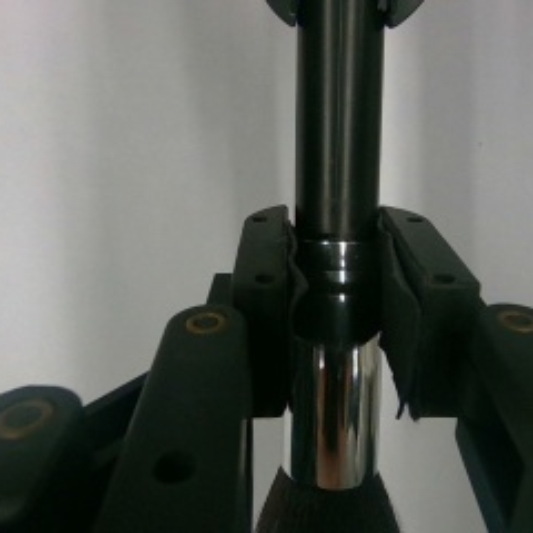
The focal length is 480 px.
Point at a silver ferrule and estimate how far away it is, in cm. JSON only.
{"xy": [329, 458], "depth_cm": 8.8}
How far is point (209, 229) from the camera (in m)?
0.182
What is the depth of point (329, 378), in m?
0.086
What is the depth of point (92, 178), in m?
0.182
